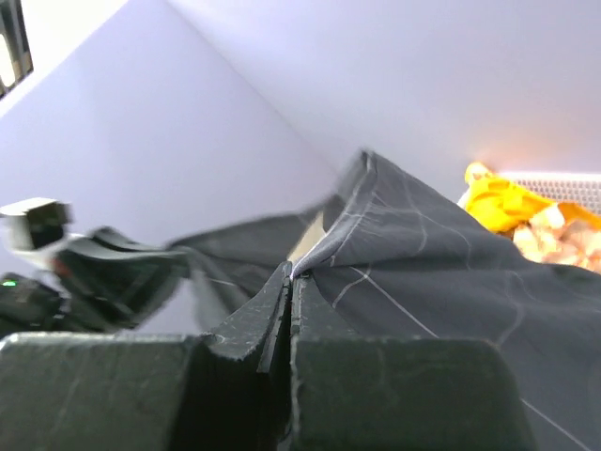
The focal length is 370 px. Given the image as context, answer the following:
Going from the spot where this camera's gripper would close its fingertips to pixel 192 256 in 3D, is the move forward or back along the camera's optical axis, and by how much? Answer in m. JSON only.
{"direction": "forward", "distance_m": 0.175}

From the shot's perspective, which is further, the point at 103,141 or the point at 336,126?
the point at 336,126

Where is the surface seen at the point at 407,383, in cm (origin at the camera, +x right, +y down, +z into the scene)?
(0.8, 1.3, 3.1)

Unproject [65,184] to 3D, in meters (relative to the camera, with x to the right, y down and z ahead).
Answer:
(-0.504, -0.081, 0.758)

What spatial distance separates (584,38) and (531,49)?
2.57 inches

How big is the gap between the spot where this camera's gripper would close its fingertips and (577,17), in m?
0.573

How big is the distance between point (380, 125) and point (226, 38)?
1.398 ft

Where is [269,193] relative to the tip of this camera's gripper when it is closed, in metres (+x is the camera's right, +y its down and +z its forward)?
(-0.100, -0.103, 0.872)

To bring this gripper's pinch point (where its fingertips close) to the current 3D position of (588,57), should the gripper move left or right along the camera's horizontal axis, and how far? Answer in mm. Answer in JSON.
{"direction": "right", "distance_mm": 402}

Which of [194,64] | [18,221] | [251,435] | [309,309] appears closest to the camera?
[251,435]

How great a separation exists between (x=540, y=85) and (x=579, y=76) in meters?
0.053

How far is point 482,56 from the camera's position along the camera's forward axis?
1.955 feet

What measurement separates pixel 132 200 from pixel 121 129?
160 mm

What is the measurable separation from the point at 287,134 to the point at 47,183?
59.3 centimetres

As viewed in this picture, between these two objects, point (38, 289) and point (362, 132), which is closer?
point (38, 289)

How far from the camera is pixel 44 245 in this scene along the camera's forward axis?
348 millimetres

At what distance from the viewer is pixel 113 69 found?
808 millimetres

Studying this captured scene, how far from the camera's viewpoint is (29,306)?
0.363 metres

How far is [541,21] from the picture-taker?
509mm

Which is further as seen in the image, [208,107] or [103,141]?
[208,107]

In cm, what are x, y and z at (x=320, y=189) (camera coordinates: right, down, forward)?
(3.8, -10.4, 111.9)

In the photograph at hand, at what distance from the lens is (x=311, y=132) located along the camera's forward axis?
40.92 inches

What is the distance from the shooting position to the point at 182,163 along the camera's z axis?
2.922 ft

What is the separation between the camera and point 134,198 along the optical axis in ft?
2.725

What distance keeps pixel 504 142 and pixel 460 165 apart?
0.128 metres

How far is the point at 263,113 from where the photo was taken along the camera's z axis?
1.013 metres

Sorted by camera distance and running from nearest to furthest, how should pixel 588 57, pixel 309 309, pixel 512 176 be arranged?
pixel 309 309 < pixel 588 57 < pixel 512 176
